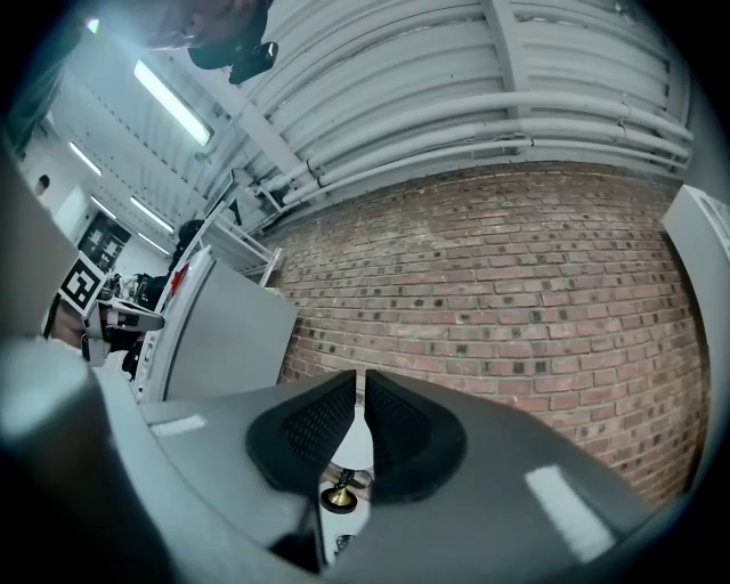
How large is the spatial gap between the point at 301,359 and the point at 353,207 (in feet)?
3.668

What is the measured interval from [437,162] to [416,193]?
1.190 ft

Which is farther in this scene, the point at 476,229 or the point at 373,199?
the point at 373,199

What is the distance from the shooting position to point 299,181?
1.444 meters

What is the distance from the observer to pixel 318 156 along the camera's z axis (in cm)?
104.5

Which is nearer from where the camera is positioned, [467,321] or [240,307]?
[467,321]

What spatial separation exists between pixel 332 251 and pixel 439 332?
0.815 m

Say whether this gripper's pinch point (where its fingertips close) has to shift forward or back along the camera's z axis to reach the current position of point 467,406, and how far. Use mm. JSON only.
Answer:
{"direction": "back", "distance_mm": 48}

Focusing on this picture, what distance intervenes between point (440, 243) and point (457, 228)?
0.395 feet

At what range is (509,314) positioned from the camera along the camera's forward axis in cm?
49.1

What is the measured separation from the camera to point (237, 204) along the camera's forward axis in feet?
4.856

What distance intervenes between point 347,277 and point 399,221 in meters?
0.442

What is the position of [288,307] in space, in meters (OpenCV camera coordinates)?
(-0.372, 0.107, 0.843)

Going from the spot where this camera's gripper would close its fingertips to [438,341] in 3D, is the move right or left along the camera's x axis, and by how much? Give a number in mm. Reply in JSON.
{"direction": "right", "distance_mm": 286}

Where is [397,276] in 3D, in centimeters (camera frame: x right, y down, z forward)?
(16.9, -4.5, 78.8)

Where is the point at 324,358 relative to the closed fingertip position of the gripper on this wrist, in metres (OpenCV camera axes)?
(-0.163, 0.286, 0.660)

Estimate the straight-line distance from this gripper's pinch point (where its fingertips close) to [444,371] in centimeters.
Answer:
55.7

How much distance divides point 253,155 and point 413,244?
1921 mm

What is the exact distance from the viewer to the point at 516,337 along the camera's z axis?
0.449 meters

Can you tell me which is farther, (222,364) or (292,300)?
(292,300)

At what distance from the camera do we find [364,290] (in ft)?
2.765

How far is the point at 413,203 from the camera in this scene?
38.23 inches

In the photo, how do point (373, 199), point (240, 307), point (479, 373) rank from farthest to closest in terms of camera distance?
point (373, 199)
point (240, 307)
point (479, 373)

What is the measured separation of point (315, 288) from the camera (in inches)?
40.37

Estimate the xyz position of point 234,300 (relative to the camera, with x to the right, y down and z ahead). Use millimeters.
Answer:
(-506, 57, 603)

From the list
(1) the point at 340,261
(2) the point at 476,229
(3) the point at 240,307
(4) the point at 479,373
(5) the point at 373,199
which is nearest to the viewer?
(4) the point at 479,373

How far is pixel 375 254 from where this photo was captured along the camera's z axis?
0.917 m
